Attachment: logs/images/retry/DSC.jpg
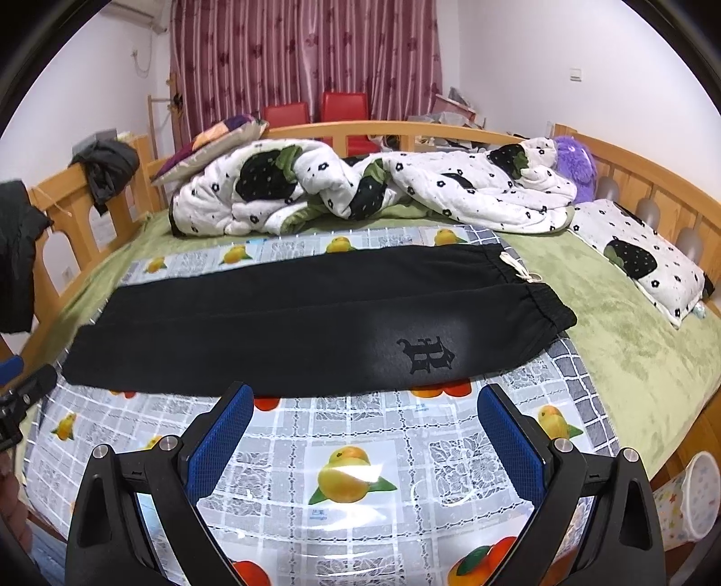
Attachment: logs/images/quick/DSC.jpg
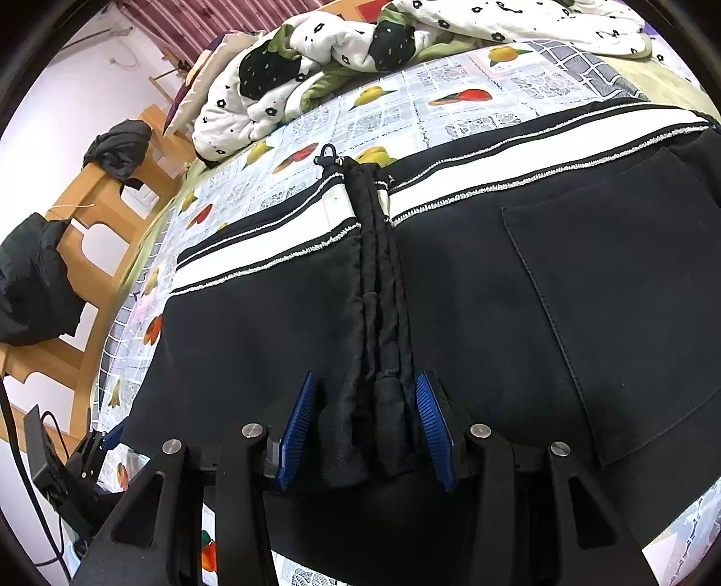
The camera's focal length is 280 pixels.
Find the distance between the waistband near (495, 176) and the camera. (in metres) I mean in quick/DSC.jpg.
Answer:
Looks like 0.160 m.
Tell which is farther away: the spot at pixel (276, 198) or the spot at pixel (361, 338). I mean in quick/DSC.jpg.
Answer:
That would be the spot at pixel (276, 198).
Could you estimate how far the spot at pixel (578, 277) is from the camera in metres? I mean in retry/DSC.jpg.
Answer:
0.536 m from the camera.
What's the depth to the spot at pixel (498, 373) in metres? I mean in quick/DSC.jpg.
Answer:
I'd estimate 0.113 m.
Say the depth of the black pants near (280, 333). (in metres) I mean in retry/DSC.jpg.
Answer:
Depth: 0.378 m.
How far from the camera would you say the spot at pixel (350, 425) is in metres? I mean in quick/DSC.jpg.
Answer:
Roughly 0.111 m from the viewpoint.
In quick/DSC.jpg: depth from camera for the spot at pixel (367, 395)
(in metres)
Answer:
The spot at pixel (367, 395) sits about 0.122 m away.
